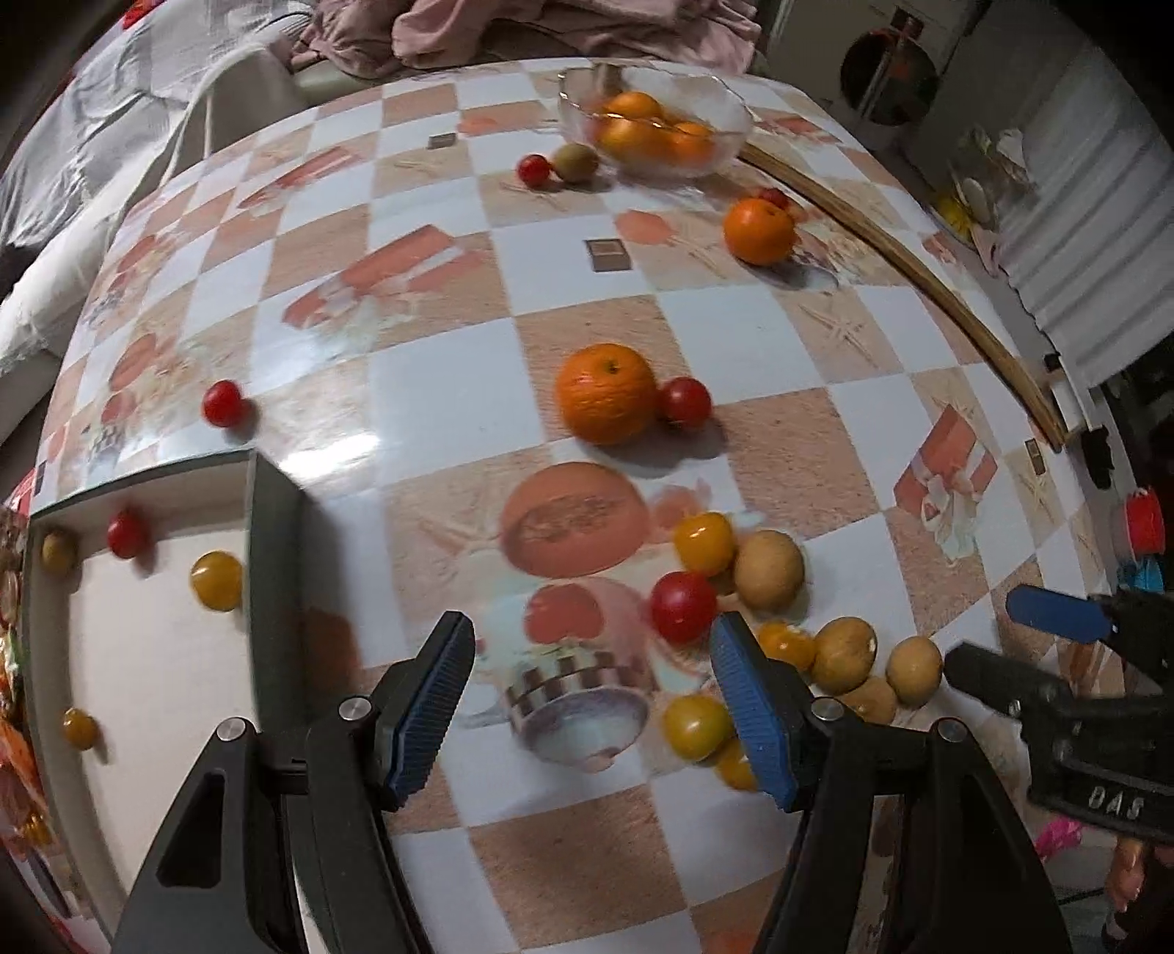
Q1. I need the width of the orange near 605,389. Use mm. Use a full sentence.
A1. The span of the orange near 605,389 from edge to edge is 34 millimeters.

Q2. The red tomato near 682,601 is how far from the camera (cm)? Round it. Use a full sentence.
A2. The range from the camera to the red tomato near 682,601 is 13 centimeters.

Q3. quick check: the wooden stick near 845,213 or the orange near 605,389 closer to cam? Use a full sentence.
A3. In this photo, of the wooden stick near 845,213 and the orange near 605,389, the one closer to the camera is the orange.

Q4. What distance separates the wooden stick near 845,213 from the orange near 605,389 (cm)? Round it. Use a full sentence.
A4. A straight line from the wooden stick near 845,213 to the orange near 605,389 would be 24 centimeters long.

